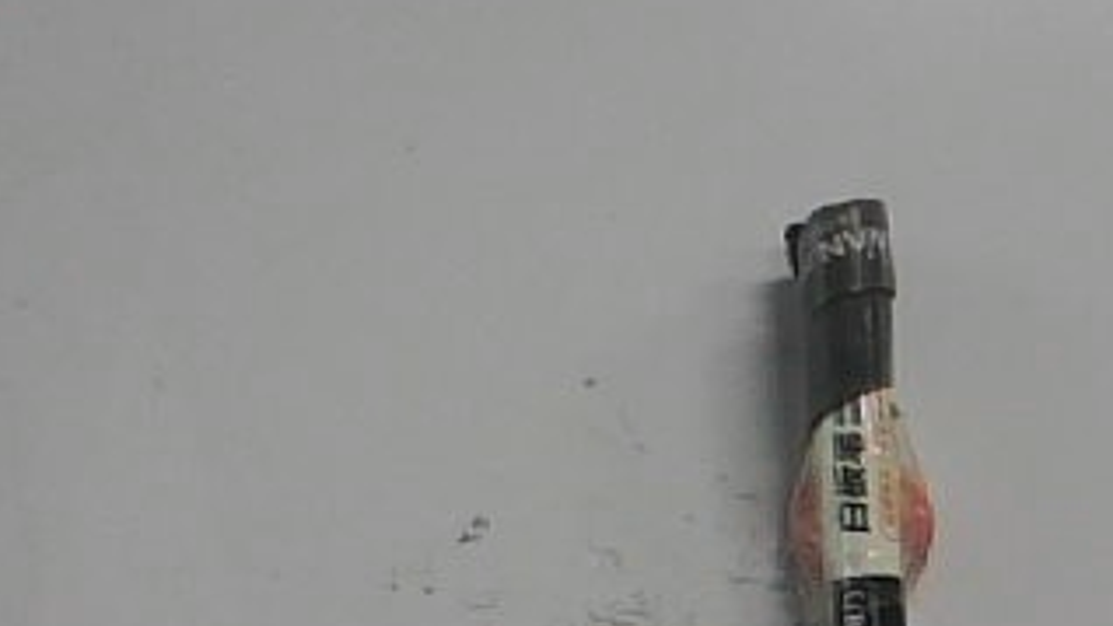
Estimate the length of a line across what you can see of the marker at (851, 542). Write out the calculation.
Actual size ≈ 2.8 cm
Edge pixels: (796, 550), (931, 531)
Apparent size = √((931 − 796)² + (550 − 531)²) = 136 px
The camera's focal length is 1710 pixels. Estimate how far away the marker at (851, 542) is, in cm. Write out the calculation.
Depth = focal length × actual size ÷ apparent size = 1710 × 2.8 ÷ 136 = 35.2 cm
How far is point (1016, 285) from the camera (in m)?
0.378
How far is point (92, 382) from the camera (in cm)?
37.0
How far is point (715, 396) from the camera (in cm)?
37.2
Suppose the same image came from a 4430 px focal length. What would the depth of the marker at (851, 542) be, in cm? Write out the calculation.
Depth = focal length × actual size ÷ apparent size = 4430 × 2.8 ÷ 136 = 91.2 cm
